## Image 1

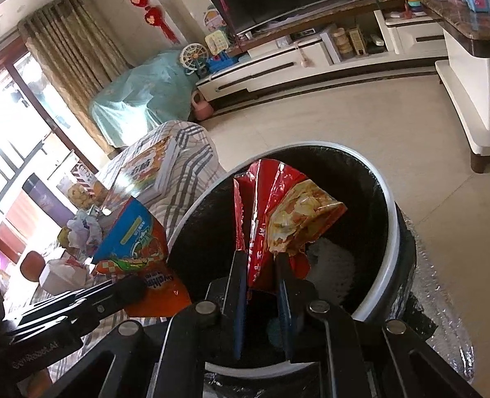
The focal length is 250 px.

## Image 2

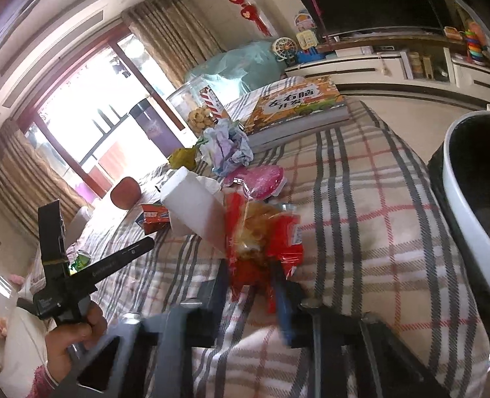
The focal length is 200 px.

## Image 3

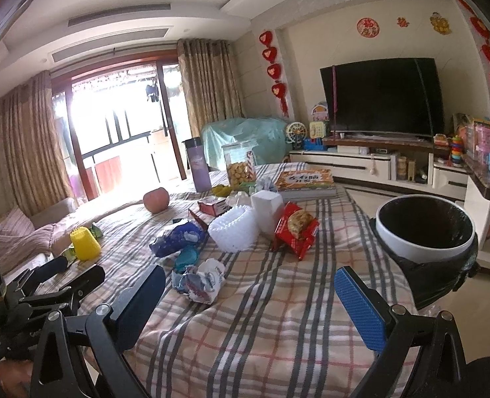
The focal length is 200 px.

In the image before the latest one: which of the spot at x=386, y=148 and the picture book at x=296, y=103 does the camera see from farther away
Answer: The picture book at x=296, y=103.
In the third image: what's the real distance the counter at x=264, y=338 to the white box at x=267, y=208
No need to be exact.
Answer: 19 centimetres.
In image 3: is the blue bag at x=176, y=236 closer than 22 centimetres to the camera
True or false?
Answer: False.
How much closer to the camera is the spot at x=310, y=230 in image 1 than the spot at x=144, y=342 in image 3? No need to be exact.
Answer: 5 centimetres.
